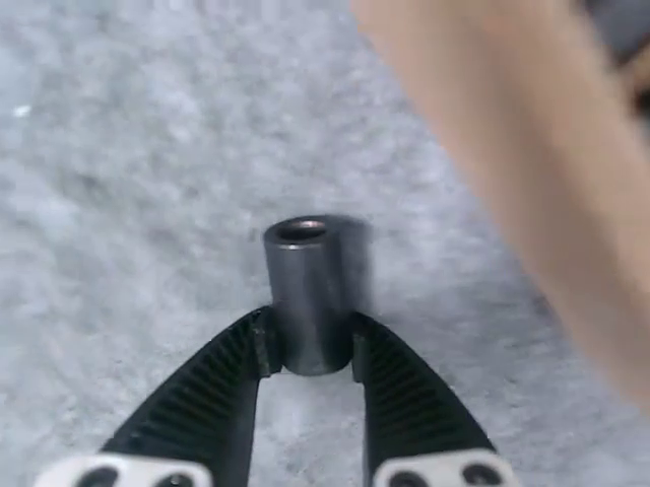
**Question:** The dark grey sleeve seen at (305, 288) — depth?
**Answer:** 10.3 centimeters

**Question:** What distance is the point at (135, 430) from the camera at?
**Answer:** 8.2 centimeters

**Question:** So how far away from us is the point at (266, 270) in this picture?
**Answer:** 11.5 centimeters

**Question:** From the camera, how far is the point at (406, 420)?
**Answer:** 8.8 centimeters

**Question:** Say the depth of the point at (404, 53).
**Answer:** 9.7 centimeters

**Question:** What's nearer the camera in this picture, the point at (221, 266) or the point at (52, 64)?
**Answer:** The point at (52, 64)

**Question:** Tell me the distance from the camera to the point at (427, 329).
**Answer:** 12.5 centimeters

